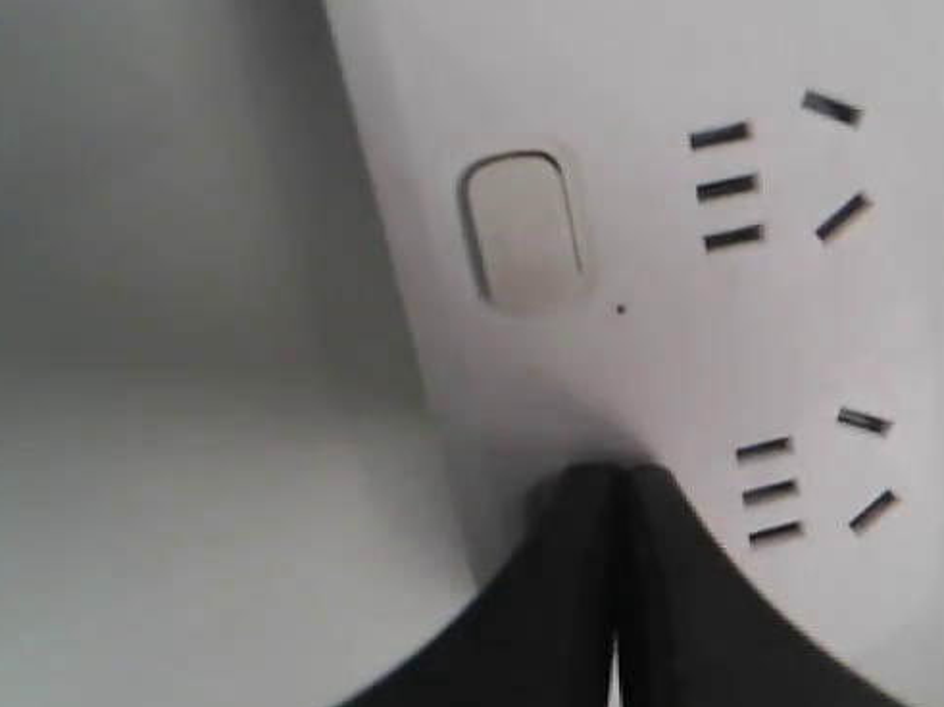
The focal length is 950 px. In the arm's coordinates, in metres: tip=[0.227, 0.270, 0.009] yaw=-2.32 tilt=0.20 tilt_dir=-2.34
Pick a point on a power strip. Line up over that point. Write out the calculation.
Power strip: at (652, 127)
Spot straight below the gripper: (586, 509)
Gap right in the picture ≈ 0.004 m
Gap up in the picture ≈ 0.057 m
Picture right, in the arm's axes = (cos(yaw), sin(yaw)) = (cos(-2.32), sin(-2.32)) = (-0.681, -0.732)
Picture up, in the arm's axes = (-sin(yaw), cos(yaw)) = (0.732, -0.681)
Move = gap right × picture right + gap up × picture up = 0.004 × (-0.681, -0.732) + 0.057 × (0.732, -0.681) = (0.039, -0.042) m
Target = tip + move = (0.227, 0.270) + (0.039, -0.042) = (0.266, 0.228) m
Length of the move = √(0.039² + (-0.042)²) = 0.057 m
Already lined up (within 0.02 m)? 0.057 ≥ 0.02, so no
